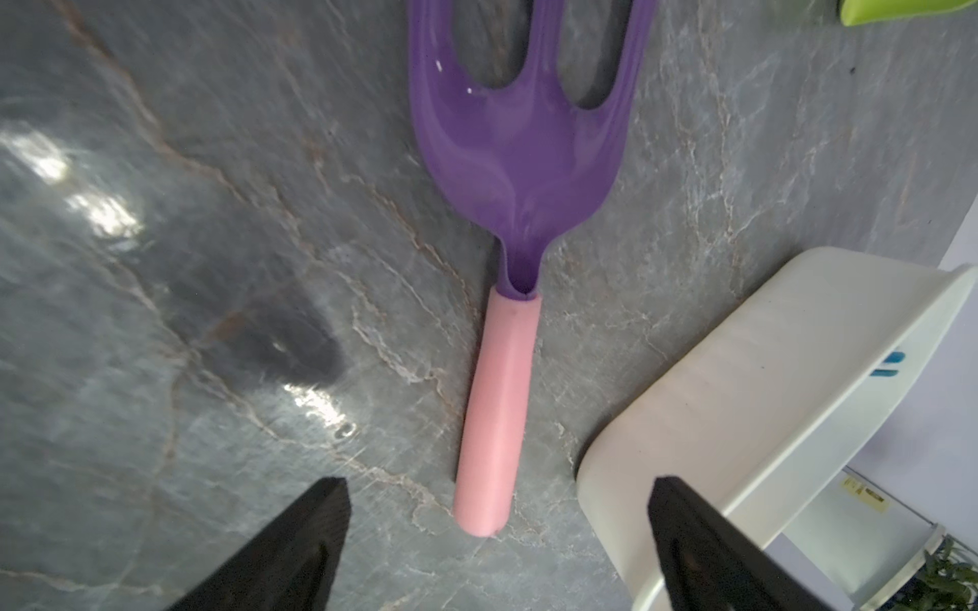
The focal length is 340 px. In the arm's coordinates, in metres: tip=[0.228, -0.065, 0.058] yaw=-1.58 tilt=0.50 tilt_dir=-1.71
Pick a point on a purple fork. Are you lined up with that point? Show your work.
Purple fork: at (521, 156)
Where the gripper would land: (435, 386)
Error right in the image ≈ 0.030 m
Error up in the image ≈ 0.075 m
Image right, in the arm's axes = (cos(yaw), sin(yaw)) = (cos(-1.58), sin(-1.58)) = (-0.009, -1.000)
Image up, in the arm's axes = (-sin(yaw), cos(yaw)) = (1.000, -0.009)
Move = error right × image right + error up × image up = 0.030 × (-0.009, -1.000) + 0.075 × (1.000, -0.009) = (0.075, -0.031) m
New position = tip + move = (0.228, -0.065) + (0.075, -0.031) = (0.303, -0.096) m
Length of the move = √(0.075² + (-0.031)²) = 0.081 m
Lined up (within 0.02 m)? 0.081 ≥ 0.02, so no
